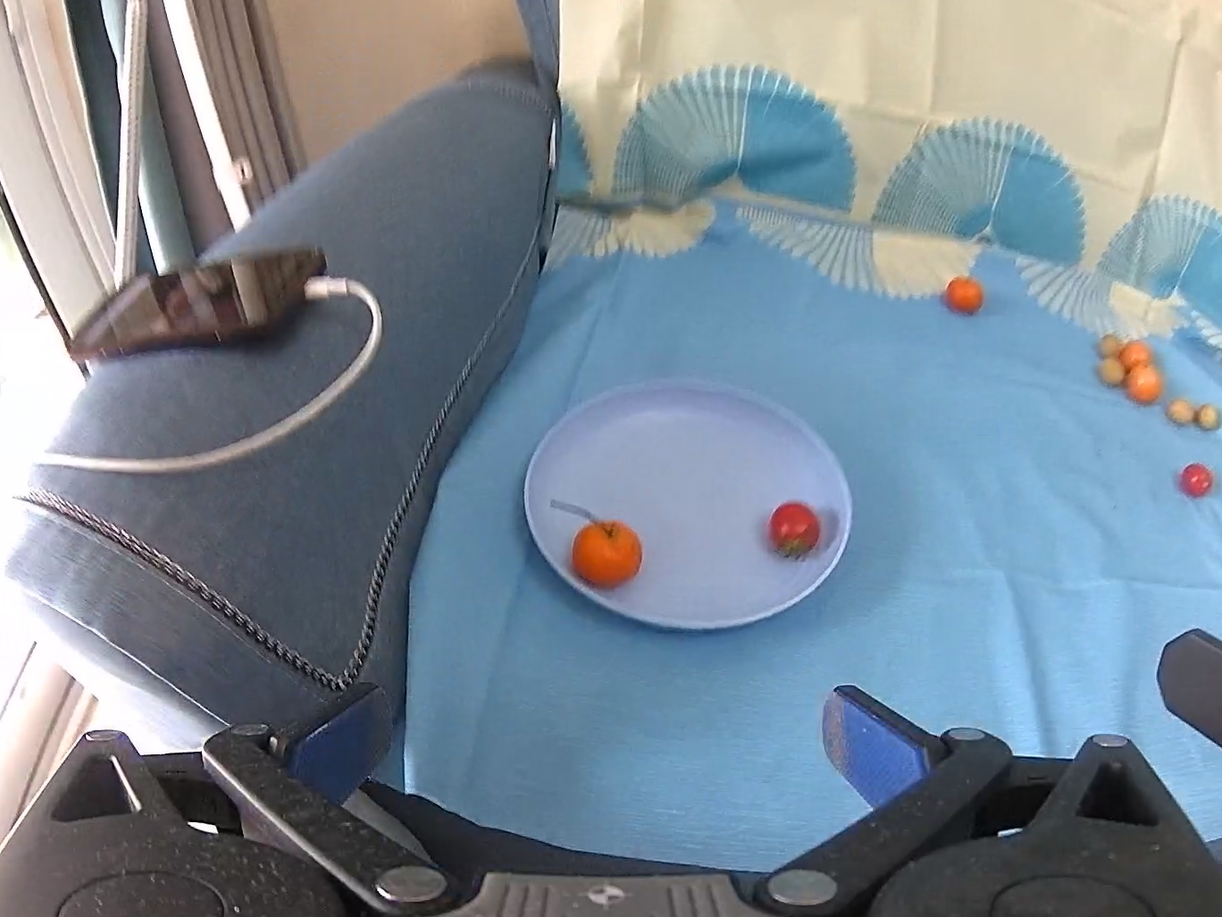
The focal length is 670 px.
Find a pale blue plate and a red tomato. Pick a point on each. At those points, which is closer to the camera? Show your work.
Pale blue plate: at (691, 463), depth ≈ 43.4 cm
Red tomato: at (796, 527), depth ≈ 38.0 cm
Compare the depths: 38.0 < 43.4
Answer: red tomato
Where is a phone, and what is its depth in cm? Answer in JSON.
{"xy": [239, 298], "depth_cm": 29.1}
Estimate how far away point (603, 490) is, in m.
0.418
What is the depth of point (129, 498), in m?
0.226
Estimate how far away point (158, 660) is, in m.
0.211
